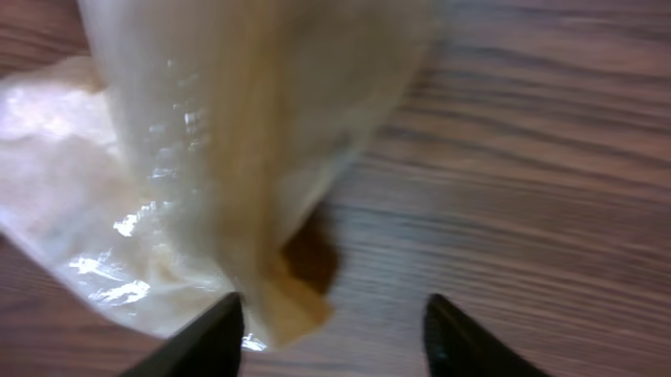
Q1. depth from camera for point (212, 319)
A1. Approximately 8 centimeters.

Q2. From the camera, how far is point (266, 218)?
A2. Approximately 14 centimeters.

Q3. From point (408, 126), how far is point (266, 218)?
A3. Approximately 7 centimeters.

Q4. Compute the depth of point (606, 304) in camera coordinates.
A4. Approximately 14 centimeters.

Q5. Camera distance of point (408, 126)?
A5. Approximately 12 centimeters.

